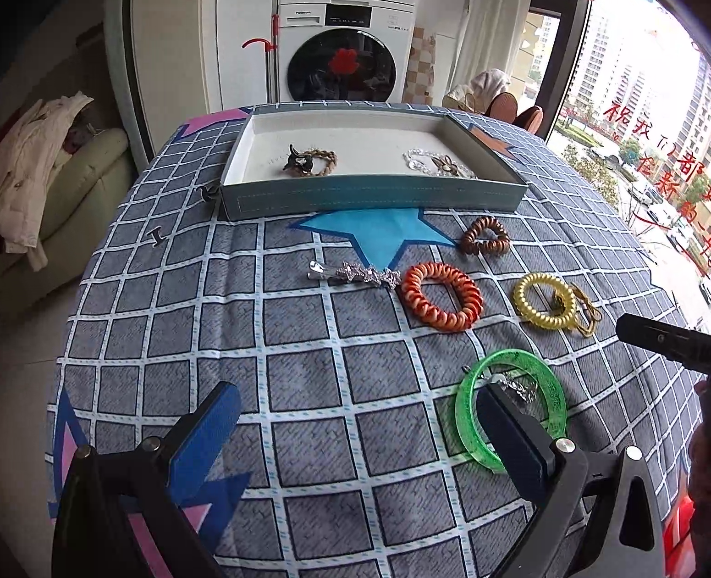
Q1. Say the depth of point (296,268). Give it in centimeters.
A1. 19.1 cm or so.

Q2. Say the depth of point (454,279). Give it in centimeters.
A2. 18.8 cm or so.

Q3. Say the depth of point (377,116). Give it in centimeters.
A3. 35.5 cm or so.

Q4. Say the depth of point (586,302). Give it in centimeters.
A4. 19.2 cm or so.

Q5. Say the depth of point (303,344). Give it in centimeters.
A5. 15.7 cm or so.

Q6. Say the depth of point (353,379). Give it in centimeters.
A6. 14.6 cm or so.

